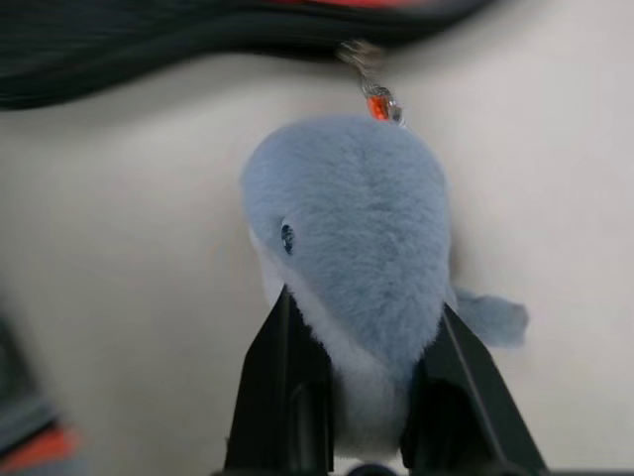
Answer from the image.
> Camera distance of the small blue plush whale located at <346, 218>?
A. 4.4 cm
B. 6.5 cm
B
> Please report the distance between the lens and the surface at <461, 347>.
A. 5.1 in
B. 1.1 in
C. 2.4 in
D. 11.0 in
C
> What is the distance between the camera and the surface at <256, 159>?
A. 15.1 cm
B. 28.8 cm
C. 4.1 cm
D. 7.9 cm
D
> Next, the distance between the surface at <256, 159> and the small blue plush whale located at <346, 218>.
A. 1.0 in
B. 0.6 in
A
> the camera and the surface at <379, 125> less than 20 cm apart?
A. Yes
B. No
A
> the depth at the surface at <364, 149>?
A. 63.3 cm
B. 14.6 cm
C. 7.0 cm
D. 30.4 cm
C
